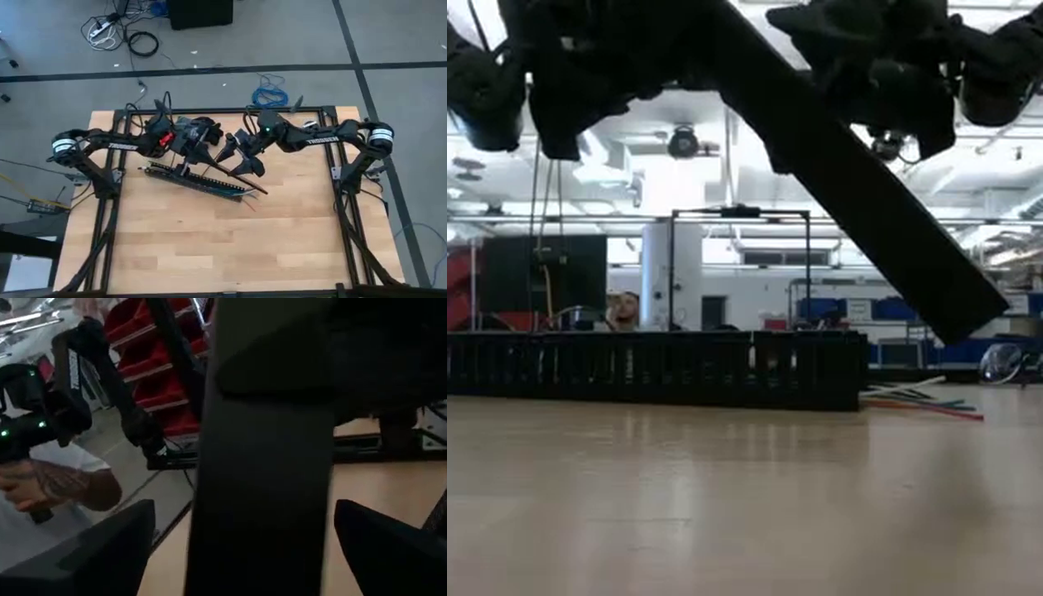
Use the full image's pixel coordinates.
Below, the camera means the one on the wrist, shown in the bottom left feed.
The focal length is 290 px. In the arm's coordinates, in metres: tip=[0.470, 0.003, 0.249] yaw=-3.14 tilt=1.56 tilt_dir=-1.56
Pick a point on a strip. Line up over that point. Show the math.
Strip: pixel (256, 479)
Where the gripper would land: (249, 512)
Error right in the picture ~ 0.006 m
Error up in the picture ~ -0.002 m
Picture right, in the arm's axes = (cos(yaw), sin(yaw)) = (cos(-3.14), sin(-3.14)) = (-1.000, -0.002)
Picture up, in the arm's axes = (-sin(yaw), cos(yaw)) = (0.002, -1.000)
Move = error right * picture right + error up * picture up = 0.006 * (-1.000, -0.002) + (-0.002) * (0.002, -1.000) = (-0.006, 0.002) m
Goal = tip + move = (0.470, 0.003) + (-0.006, 0.002) = (0.464, 0.005) m
Length of the move = sqrt((-0.006)**2 + 0.002**2) = 0.006 m
Lined up to begin with (within 0.02 m)? 0.006 < 0.02, so yes
